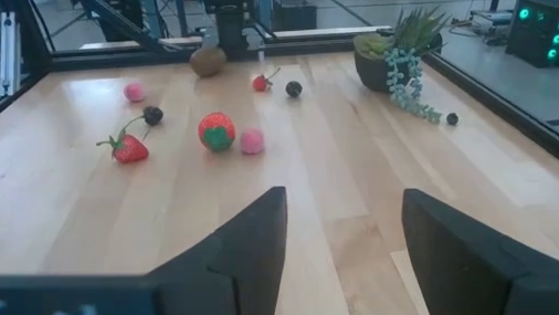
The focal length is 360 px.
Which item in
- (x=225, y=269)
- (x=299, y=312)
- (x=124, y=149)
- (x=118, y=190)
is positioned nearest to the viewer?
(x=225, y=269)

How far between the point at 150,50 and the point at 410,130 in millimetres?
510

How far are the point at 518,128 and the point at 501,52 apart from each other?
3119 mm

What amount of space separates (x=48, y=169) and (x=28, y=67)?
353mm

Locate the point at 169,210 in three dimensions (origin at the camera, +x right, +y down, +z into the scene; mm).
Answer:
(-101, 49, 342)

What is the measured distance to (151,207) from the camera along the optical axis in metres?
0.35

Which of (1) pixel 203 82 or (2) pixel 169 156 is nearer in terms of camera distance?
(2) pixel 169 156

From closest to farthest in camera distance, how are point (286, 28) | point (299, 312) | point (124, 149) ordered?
point (299, 312) → point (124, 149) → point (286, 28)

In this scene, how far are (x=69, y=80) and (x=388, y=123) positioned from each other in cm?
54.5

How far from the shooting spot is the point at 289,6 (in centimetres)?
248.5

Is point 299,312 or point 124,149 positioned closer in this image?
point 299,312

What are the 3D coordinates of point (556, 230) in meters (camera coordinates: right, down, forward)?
(0.236, 0.062, 0.287)

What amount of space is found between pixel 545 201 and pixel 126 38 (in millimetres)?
759

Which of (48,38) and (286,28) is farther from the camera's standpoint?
(286,28)

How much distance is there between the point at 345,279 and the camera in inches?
10.42

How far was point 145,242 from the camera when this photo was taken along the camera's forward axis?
0.31 meters

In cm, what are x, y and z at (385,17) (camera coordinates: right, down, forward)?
(94.3, -125.1, 311.4)

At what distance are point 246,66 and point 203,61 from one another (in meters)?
0.08

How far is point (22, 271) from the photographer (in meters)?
0.29

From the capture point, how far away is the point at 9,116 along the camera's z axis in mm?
531

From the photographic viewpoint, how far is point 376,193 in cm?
34.5

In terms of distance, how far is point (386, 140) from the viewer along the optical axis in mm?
425

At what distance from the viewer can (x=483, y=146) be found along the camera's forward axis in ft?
1.32
